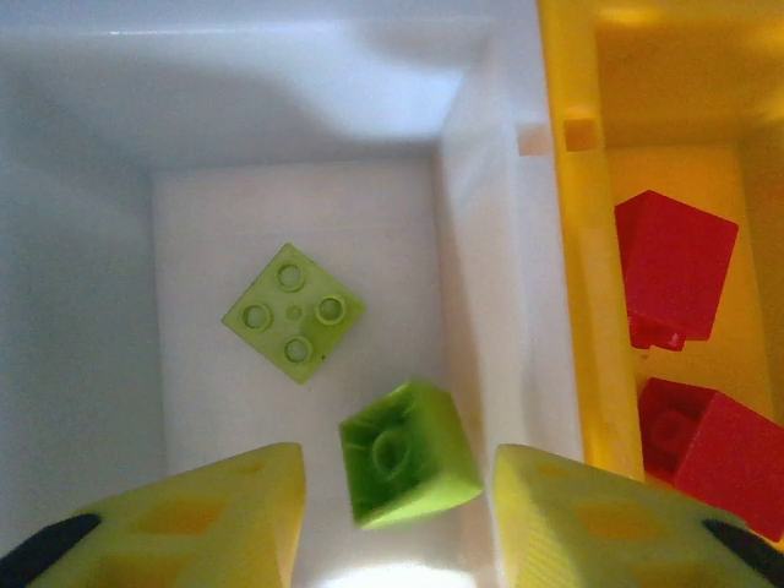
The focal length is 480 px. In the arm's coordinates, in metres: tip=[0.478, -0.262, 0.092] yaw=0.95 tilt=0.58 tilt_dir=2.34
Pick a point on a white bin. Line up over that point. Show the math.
White bin: at (99, 308)
Where the gripper would land: (382, 431)
Gap right in the image ≈ -0.075 m
Gap up in the image ≈ 0.033 m
Image right, in the arm's axes = (cos(yaw), sin(yaw)) = (cos(0.95), sin(0.95)) = (0.582, 0.813)
Image up, in the arm's axes = (-sin(yaw), cos(yaw)) = (-0.813, 0.582)
Move = gap right × image right + gap up × image up = -0.075 × (0.582, 0.813) + 0.033 × (-0.813, 0.582) = (-0.070, -0.042) m
Goal = tip + move = (0.478, -0.262) + (-0.070, -0.042) = (0.408, -0.304) m
Length of the move = √((-0.070)² + (-0.042)²) = 0.082 m
Already lined up (within 0.02 m)? 0.082 ≥ 0.02, so no
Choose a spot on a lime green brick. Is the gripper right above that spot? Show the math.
Lime green brick: at (407, 455)
Where the gripper would land: (382, 431)
Gap right in the image ≈ 0.006 m
Gap up in the image ≈ -0.005 m
Image right, in the arm's axes = (cos(yaw), sin(yaw)) = (cos(0.95), sin(0.95)) = (0.582, 0.813)
Image up, in the arm's axes = (-sin(yaw), cos(yaw)) = (-0.813, 0.582)
Move = gap right × image right + gap up × image up = 0.006 × (0.582, 0.813) + (-0.005) × (-0.813, 0.582) = (0.008, 0.002) m
Goal = tip + move = (0.478, -0.262) + (0.008, 0.002) = (0.486, -0.260) m
Length of the move = √(0.008² + 0.002²) = 0.008 m
Lined up (within 0.02 m)? 0.008 < 0.02, so yes
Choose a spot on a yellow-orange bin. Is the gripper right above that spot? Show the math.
Yellow-orange bin: at (576, 245)
Where the gripper would land: (382, 431)
Gap right in the image ≈ 0.035 m
Gap up in the image ≈ 0.044 m
Image right, in the arm's axes = (cos(yaw), sin(yaw)) = (cos(0.95), sin(0.95)) = (0.582, 0.813)
Image up, in the arm's axes = (-sin(yaw), cos(yaw)) = (-0.813, 0.582)
Move = gap right × image right + gap up × image up = 0.035 × (0.582, 0.813) + 0.044 × (-0.813, 0.582) = (-0.015, 0.054) m
Goal = tip + move = (0.478, -0.262) + (-0.015, 0.054) = (0.463, -0.208) m
Length of the move = √((-0.015)² + 0.054²) = 0.056 m
Lined up (within 0.02 m)? 0.056 ≥ 0.02, so no
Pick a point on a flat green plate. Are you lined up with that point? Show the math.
Flat green plate: at (295, 321)
Where the gripper would land: (382, 431)
Gap right in the image ≈ -0.026 m
Gap up in the image ≈ 0.031 m
Image right, in the arm's axes = (cos(yaw), sin(yaw)) = (cos(0.95), sin(0.95)) = (0.582, 0.813)
Image up, in the arm's axes = (-sin(yaw), cos(yaw)) = (-0.813, 0.582)
Move = gap right × image right + gap up × image up = -0.026 × (0.582, 0.813) + 0.031 × (-0.813, 0.582) = (-0.040, -0.003) m
Goal = tip + move = (0.478, -0.262) + (-0.040, -0.003) = (0.438, -0.265) m
Length of the move = √((-0.040)² + (-0.003)²) = 0.040 m
Lined up (within 0.02 m)? 0.040 ≥ 0.02, so no
